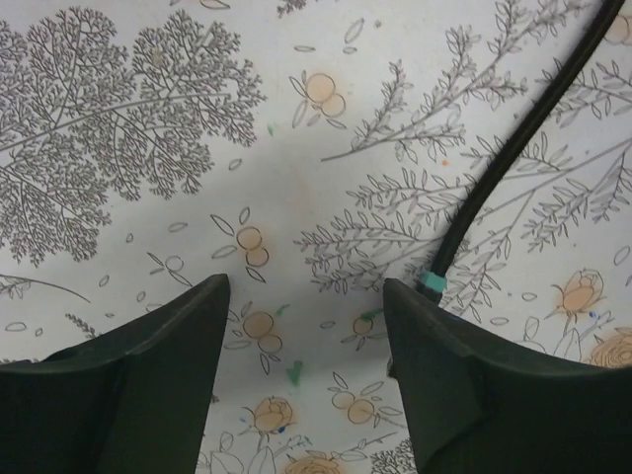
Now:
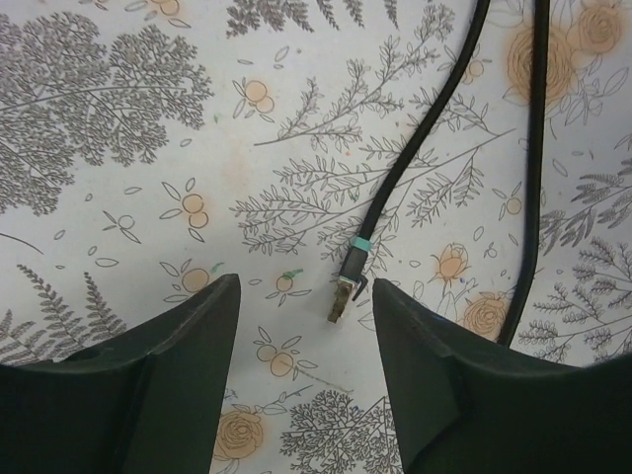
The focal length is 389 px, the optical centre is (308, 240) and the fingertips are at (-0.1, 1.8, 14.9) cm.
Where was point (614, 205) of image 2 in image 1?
out of view
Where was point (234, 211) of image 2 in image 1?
[299, 245]
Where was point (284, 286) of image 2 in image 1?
[363, 329]
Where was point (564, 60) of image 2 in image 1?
out of view
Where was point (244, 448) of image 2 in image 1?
out of view
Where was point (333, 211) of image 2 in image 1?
[424, 238]
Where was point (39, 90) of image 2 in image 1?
[57, 114]
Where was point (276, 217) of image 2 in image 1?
[352, 249]
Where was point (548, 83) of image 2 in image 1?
out of view
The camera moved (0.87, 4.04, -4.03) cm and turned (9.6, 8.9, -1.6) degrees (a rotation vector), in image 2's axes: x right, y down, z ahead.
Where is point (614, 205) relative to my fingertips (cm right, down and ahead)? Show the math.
In image 1: out of view, so can't triangulate
Depth by eye: about 22.2 cm
Right of the camera: about 17.8 cm
Down from the camera: about -2.0 cm
Offset = (right, down, depth) - fingertips = (17.8, -2.0, 22.2) - (-0.1, 1.8, 14.9) = (17.9, -3.8, 7.3) cm
If I closed now, would that point be between the fingertips? no
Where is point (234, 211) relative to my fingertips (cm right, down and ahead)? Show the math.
In image 1: (299, 245)
Lens distortion: small
Without the rotation = (299, 245) rotated by (-9.6, -8.9, 1.6) degrees = (236, 311)
Shift in y = 311 - 211 = 100 px
Pixels from centre = 311 - 240 = 71 px
Depth = (focal length * move down - pixels from centre * move ahead) / shift = (389 * 4.04 - 71 * (-4.03)) / 100 = (1571.56 - (-286.13)) / 100 = 1857.69 / 100 = 18.6 cm
Right of the camera = (x - centre x) * depth / focal length = (234 - 308) * 18.6 / 389 = -3.5 cm
Down from the camera = (y - centre y) * depth / focal length = (211 - 240) * 18.6 / 389 = -1.4 cm
Offset = (right, down, depth) - fingertips = (-3.5, -1.4, 18.6) - (-0.1, 1.8, 14.9) = (-3.4, -3.2, 3.7) cm
If I closed now, would that point be between the fingertips? no
